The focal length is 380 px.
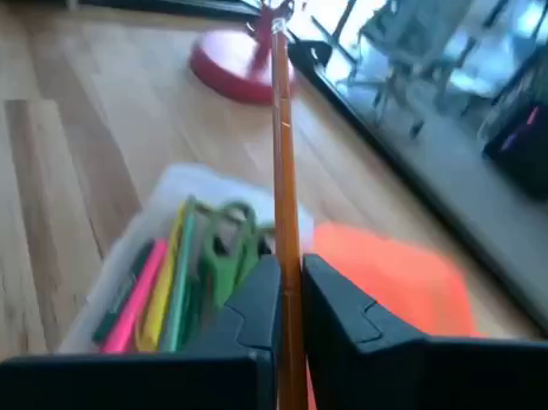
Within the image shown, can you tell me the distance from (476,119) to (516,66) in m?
0.42

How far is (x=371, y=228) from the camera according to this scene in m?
0.41

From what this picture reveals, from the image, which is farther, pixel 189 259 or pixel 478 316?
pixel 478 316

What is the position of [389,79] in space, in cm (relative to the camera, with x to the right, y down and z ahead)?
(83.1, -90.5, 280.6)

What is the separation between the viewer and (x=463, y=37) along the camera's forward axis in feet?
9.12

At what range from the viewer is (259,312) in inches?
2.75

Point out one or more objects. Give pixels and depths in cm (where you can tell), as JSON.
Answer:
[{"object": "yellow pencil", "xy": [160, 295], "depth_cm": 25.2}, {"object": "orange pencil", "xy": [282, 169]}]

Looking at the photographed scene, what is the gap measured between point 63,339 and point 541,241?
268.7 cm

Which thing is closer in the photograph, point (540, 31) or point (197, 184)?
point (197, 184)

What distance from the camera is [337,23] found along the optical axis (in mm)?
3043

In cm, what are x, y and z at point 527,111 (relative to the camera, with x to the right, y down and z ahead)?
(170.4, -63.2, 267.1)

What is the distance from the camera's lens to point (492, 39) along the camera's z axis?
282.1cm

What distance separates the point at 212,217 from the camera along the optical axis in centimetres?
31.3

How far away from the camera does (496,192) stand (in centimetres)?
253.9

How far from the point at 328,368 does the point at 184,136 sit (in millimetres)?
360

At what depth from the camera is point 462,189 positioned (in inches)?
94.34

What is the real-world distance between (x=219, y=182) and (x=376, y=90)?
8.939ft
